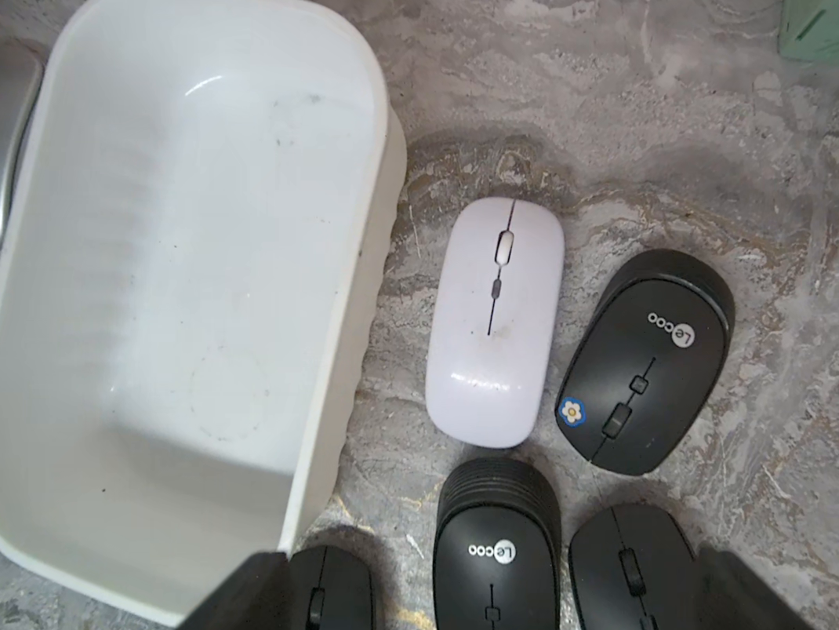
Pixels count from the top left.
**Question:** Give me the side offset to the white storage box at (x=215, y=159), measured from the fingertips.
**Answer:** left 6 inches

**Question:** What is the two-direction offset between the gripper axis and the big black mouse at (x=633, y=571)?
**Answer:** right 2 inches; down 5 inches

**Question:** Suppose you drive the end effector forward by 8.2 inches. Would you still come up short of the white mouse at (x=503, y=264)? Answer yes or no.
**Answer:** no

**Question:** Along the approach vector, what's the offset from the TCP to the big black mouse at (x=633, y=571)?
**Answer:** 4 inches

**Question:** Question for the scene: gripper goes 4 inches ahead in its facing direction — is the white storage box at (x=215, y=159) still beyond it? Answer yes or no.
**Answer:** yes

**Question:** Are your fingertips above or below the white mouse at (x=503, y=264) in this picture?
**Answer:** below

